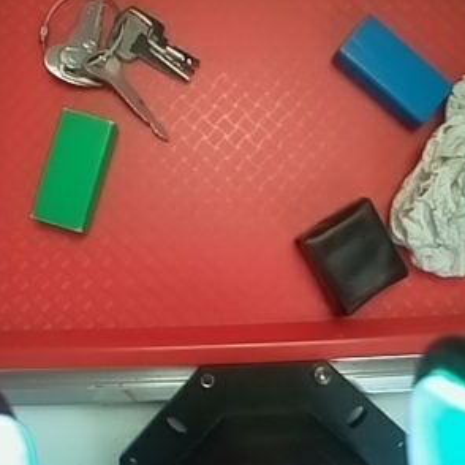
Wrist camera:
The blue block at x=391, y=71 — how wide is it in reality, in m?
Around 0.036 m
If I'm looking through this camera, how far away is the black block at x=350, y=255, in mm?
Around 288 mm
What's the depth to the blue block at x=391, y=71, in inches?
Around 11.8 in
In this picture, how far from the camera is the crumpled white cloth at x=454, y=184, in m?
Around 0.301 m
